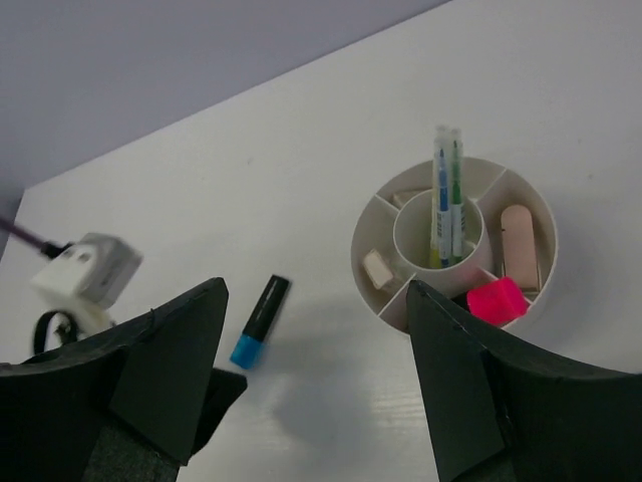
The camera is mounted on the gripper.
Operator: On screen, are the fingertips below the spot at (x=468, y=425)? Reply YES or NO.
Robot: NO.
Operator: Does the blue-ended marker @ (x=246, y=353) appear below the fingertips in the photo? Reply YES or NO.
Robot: YES.
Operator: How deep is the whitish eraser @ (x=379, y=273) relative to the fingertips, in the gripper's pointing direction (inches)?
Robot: 3.8 in.
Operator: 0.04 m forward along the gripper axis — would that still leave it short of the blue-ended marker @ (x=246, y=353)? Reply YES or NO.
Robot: YES.
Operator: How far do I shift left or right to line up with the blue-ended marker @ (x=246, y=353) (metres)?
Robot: Left by 0.083 m.
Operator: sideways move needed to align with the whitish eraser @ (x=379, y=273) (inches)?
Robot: Right by 1.7 in.
